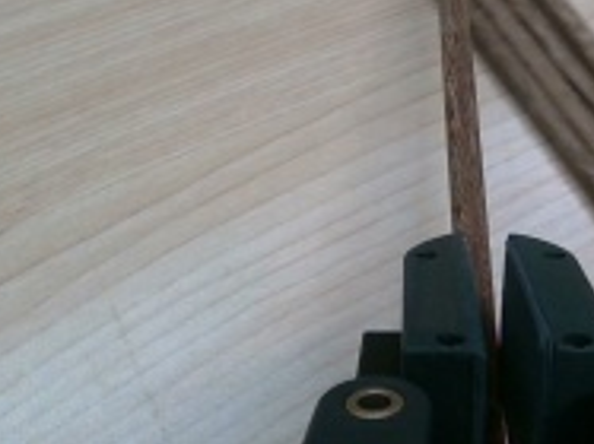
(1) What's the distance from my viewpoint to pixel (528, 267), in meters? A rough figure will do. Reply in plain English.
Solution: The distance between the lens and pixel (528, 267) is 0.09 meters.
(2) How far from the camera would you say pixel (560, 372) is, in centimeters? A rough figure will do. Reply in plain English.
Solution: The range from the camera to pixel (560, 372) is 7 centimeters.
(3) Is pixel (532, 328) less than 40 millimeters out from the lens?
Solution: no
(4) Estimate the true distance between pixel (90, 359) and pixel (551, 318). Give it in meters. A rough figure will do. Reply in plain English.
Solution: The 3D distance between pixel (90, 359) and pixel (551, 318) comes to 0.12 meters.
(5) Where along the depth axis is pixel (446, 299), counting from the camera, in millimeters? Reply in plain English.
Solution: The distance between the lens and pixel (446, 299) is 87 millimeters.
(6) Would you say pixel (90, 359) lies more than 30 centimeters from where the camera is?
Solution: no
